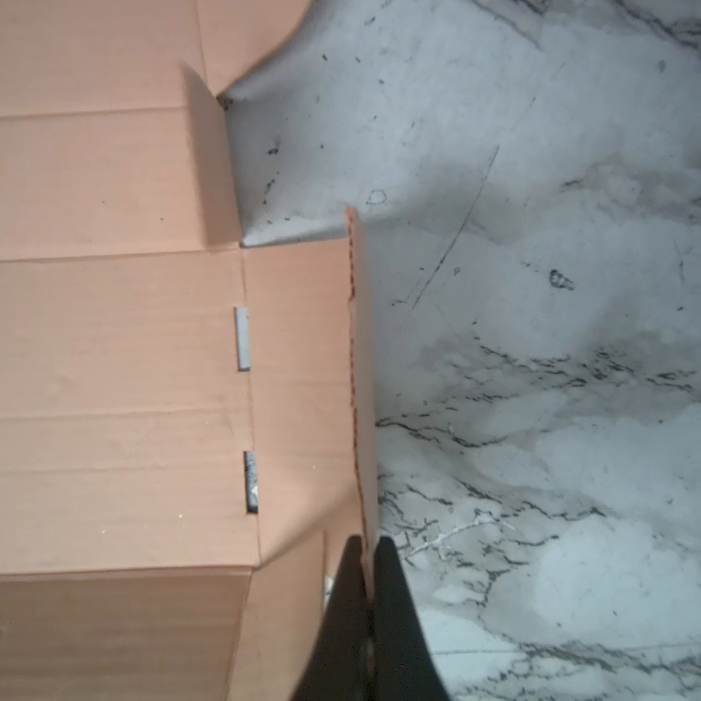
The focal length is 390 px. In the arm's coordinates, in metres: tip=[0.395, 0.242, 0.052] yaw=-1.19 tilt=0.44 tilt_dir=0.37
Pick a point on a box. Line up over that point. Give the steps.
Box: at (69, 548)
Where the gripper would land: (378, 498)
Gap right in the image: about -0.102 m
Gap up in the image: about -0.016 m
Image right, in the arm's axes = (cos(yaw), sin(yaw)) = (cos(-1.19), sin(-1.19)) = (0.372, -0.928)
Image up, in the arm's axes = (-sin(yaw), cos(yaw)) = (0.928, 0.372)
Move = gap right * image right + gap up * image up = -0.102 * (0.372, -0.928) + (-0.016) * (0.928, 0.372) = (-0.053, 0.089) m
Target = tip + move = (0.395, 0.242) + (-0.053, 0.089) = (0.342, 0.331) m
Distance to move = sqrt((-0.053)^2 + 0.089^2) = 0.104 m
Lined up already (within 0.02 m)? 0.104 >= 0.02, so no
